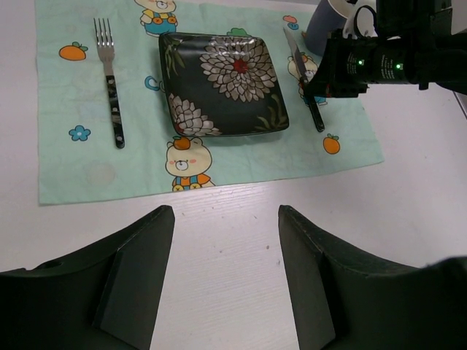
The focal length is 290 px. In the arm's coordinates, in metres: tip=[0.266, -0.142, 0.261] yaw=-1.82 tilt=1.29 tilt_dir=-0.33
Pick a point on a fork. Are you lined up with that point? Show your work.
Fork: at (109, 80)
Going straight down, the gripper lands at: (178, 261)
Gap right in the picture ≈ -0.121 m
Gap up in the picture ≈ 0.254 m
Picture right, in the arm's axes = (cos(yaw), sin(yaw)) = (cos(-1.82), sin(-1.82)) = (-0.247, -0.969)
Picture up, in the arm's axes = (-sin(yaw), cos(yaw)) = (0.969, -0.247)
Move = gap right · picture right + gap up · picture up = -0.121 · (-0.247, -0.969) + 0.254 · (0.969, -0.247) = (0.276, 0.055) m
New position = tip + move = (0.266, -0.142) + (0.276, 0.055) = (0.542, -0.087) m
Length of the move = √(0.276² + 0.055²) = 0.281 m
Lined up (within 0.02 m)? 0.281 ≥ 0.02, so no
